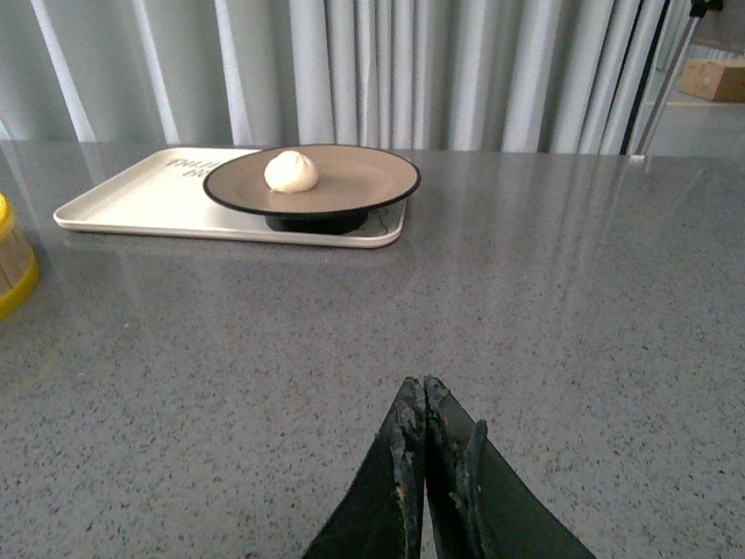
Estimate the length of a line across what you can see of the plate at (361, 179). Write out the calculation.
True size ≈ 21.7 cm
Edges: (204, 182), (419, 182)
Size in pixels = 419 − 204 = 215 px
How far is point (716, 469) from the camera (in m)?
0.241
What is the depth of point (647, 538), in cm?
21.0
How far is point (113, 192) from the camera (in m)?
0.569
